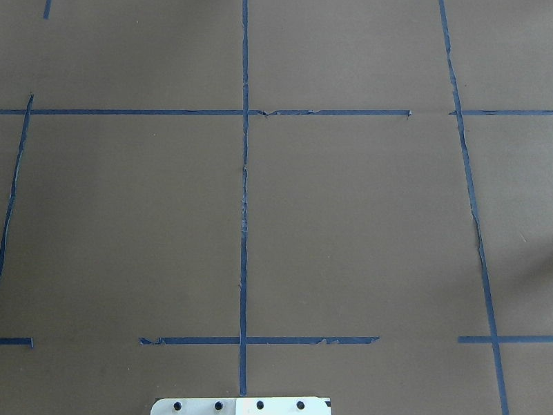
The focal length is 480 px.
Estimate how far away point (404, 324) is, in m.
0.768
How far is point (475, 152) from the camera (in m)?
0.871
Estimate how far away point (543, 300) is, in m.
0.786
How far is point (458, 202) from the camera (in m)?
0.837
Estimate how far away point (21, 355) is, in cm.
74.3
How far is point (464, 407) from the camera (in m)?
0.725
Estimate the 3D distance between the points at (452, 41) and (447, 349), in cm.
58.4
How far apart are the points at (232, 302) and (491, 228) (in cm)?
46.1
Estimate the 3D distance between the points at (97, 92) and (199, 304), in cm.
44.1
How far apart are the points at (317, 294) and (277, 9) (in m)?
0.571
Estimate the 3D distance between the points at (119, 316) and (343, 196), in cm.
42.4
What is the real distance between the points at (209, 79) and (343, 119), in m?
0.267
